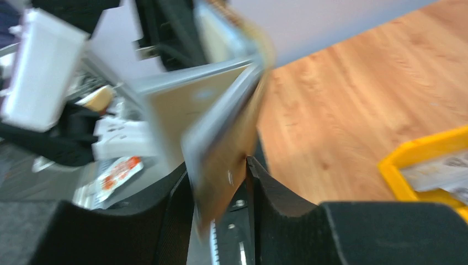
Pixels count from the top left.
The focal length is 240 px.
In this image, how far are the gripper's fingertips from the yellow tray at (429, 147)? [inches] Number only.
15.8
